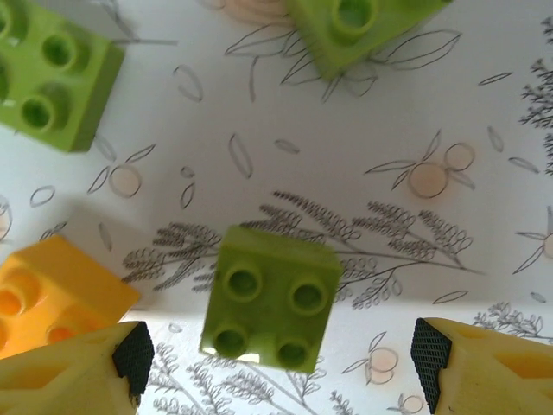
Taking the top-left corner as the origin, which would have the maximum y pixel coordinate, the small lime brick at (x=340, y=30) or the orange brick at (x=58, y=294)?
(1) the orange brick
(2) the small lime brick
Answer: (1) the orange brick
Viewed upside down, would the small lime brick at (x=340, y=30) look lower in the photo than the orange brick at (x=58, y=294)?
(1) no
(2) yes
Answer: (2) yes
Nudging the orange brick at (x=58, y=294) sideways with fingers on its right side in the camera's view: toward the gripper or away from the gripper?
(1) away from the gripper
(2) toward the gripper
Answer: (1) away from the gripper
With the gripper at the image centre, which of its sides is less likely to bump the orange brick at (x=58, y=294), left or right?
(1) left
(2) right
Answer: (2) right
